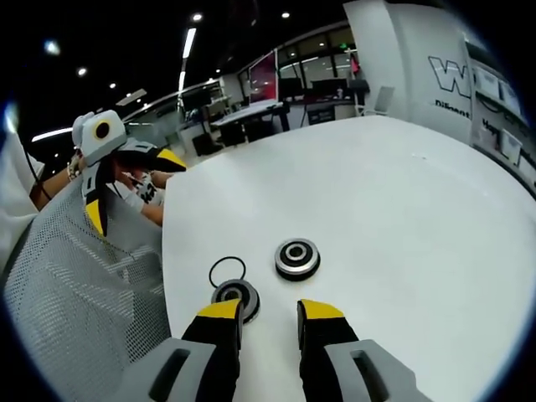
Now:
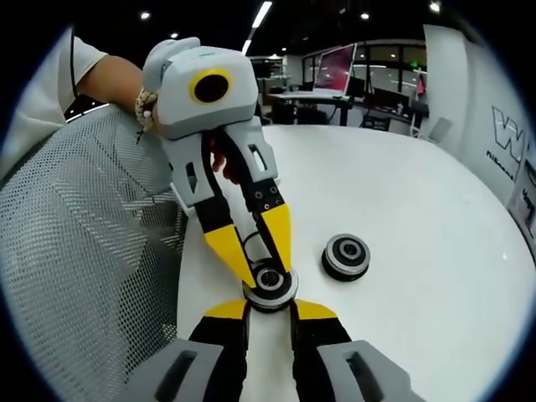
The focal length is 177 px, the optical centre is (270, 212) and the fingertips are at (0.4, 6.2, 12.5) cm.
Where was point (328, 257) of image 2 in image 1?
[278, 265]
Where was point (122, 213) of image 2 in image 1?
[109, 277]
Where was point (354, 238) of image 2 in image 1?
[299, 240]
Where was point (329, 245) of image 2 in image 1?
[277, 254]
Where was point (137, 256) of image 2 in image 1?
[130, 309]
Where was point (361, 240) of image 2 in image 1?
[306, 240]
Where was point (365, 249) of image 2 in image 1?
[311, 246]
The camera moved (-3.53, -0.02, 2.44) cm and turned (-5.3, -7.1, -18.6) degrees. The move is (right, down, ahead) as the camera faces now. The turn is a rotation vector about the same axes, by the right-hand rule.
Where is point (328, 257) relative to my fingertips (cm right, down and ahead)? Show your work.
Same point in image 1: (278, 265)
Lens distortion: too large to triangulate
Estimated depth ≈ 13.9 cm
Right of the camera ≈ 4.9 cm
Down from the camera ≈ 3.8 cm
From the fingertips = (right, down, depth) − fingertips = (4.9, 3.8, 13.9) − (0.4, 6.2, 12.5) = (4.5, -2.4, 1.4) cm
Is that point where the fingertips would close? no
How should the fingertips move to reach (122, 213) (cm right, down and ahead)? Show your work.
Same point in image 1: (109, 277)
Lens distortion: too large to triangulate
Estimated depth ≈ 13.6 cm
Right of the camera ≈ -15.2 cm
Down from the camera ≈ 0.1 cm
From the fingertips = (right, down, depth) − fingertips = (-15.2, 0.1, 13.6) − (0.4, 6.2, 12.5) = (-15.6, -6.1, 1.1) cm
Is that point where the fingertips would close? no
